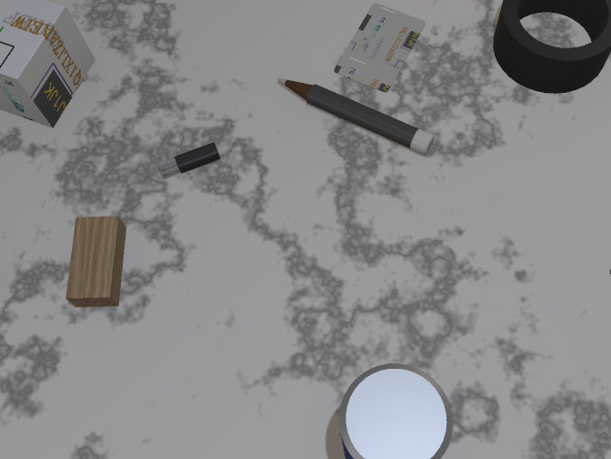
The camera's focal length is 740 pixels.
> how far the plug near (189, 160) from the marker near (363, 116)
Roughly is fine.
Approximately 6 inches.
> how far the point at (455, 438) from the point at (533, 69)
Roughly is fine.
Approximately 12 inches.
> how far the point at (181, 163) from the point at (8, 423)
Roughly is fine.
Approximately 10 inches.
> how far the point at (506, 101) from the point at (370, 117)
Roughly is fine.
Approximately 5 inches.
> How far away from the viewer does the plug near (189, 160) sit? Roughly is fine.
Estimated at 25 inches.
> Estimate the distance from the camera to the marker near (363, 116). Roughly is fine.
Its depth is about 25 inches.
> distance camera the point at (533, 69)
Roughly is fine.
The camera is 24 inches from the point at (533, 69).
